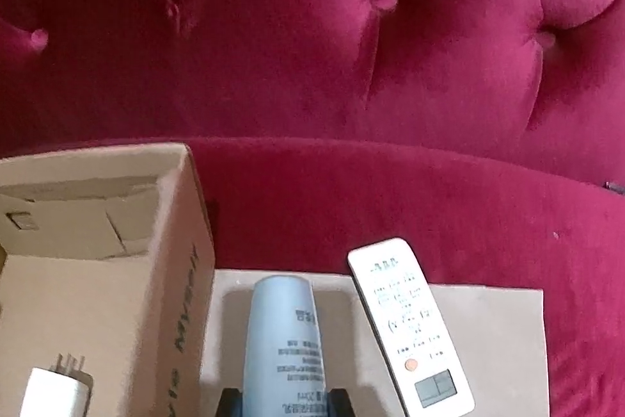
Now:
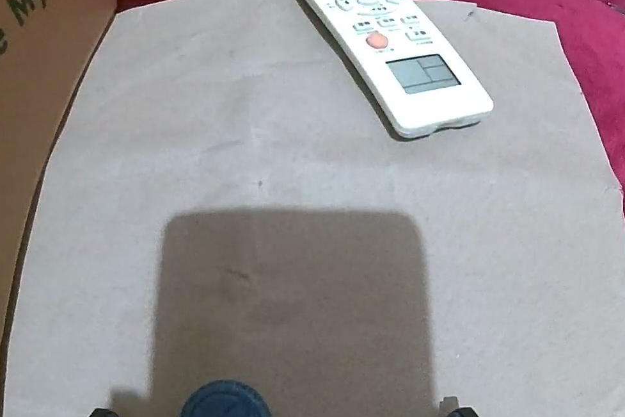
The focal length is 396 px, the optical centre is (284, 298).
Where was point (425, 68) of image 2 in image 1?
[437, 382]
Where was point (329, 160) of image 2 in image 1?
out of view
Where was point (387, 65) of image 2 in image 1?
[414, 384]
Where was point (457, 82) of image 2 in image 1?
[455, 392]
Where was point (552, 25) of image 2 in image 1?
[540, 293]
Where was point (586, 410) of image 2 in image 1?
out of view
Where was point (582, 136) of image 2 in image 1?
[535, 396]
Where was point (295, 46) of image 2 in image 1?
[356, 349]
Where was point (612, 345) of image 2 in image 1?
out of view
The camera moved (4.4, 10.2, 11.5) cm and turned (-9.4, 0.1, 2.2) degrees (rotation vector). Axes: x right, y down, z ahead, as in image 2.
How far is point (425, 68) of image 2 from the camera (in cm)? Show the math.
Match in image 1: (437, 382)
Lens distortion: too large to triangulate
Estimated depth ≈ 13.1 cm
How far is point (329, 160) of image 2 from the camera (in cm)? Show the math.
Match in image 1: out of view, so can't triangulate
Estimated depth ≈ 13.5 cm
